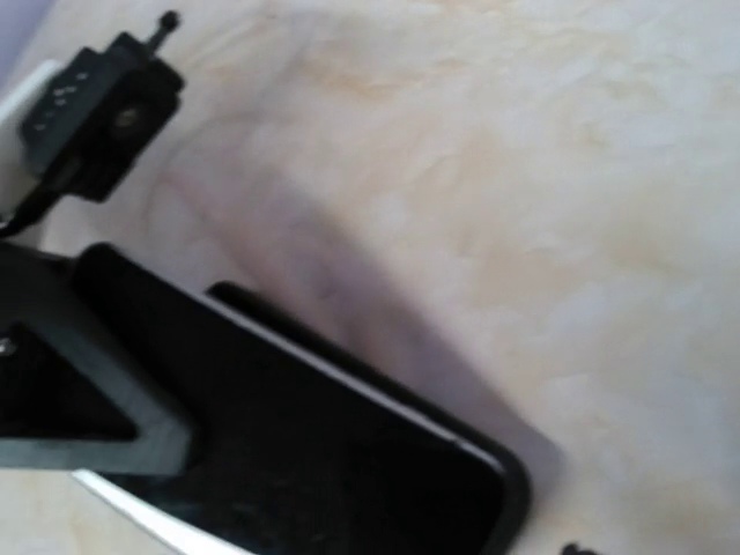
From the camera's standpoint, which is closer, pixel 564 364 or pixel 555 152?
pixel 564 364

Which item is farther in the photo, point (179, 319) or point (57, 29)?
point (57, 29)

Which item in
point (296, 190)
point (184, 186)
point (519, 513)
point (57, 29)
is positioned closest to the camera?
point (519, 513)

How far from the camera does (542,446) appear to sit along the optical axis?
15.2 cm

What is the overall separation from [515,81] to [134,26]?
32.2cm

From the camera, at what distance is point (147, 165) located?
0.315 meters

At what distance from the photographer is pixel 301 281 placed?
0.725ft

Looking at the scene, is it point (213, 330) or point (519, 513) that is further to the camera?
point (213, 330)

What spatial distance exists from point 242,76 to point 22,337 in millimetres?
182

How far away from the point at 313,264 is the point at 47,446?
0.112 m

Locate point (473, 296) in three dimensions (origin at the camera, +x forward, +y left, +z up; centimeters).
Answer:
(17.8, -3.3, -0.6)

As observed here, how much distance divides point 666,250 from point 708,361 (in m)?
0.032

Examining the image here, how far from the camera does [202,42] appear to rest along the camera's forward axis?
1.070 ft

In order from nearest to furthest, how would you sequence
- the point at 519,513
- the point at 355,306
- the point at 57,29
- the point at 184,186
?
the point at 519,513 < the point at 355,306 < the point at 184,186 < the point at 57,29

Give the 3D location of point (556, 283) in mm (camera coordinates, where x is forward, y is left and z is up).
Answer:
(165, -55, -2)

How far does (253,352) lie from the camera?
0.518 ft

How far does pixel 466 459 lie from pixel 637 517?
1.80 inches

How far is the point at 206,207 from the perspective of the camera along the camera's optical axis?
0.270 metres

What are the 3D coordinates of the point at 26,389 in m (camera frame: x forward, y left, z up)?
(0.165, 0.104, -0.034)

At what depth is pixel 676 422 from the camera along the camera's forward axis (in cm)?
13.5

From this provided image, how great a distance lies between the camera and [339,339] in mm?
202

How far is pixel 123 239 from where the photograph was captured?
0.305 m

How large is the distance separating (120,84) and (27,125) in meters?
0.033
